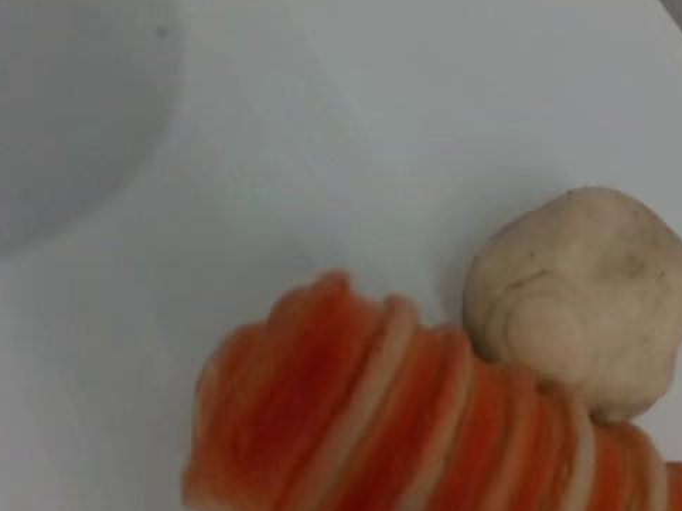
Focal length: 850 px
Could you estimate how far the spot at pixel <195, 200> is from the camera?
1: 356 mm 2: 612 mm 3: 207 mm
3

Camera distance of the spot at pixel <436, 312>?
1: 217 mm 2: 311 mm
1

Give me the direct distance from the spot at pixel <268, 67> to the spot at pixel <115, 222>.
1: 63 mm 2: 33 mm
1

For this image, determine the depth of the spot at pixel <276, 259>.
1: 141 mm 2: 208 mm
2

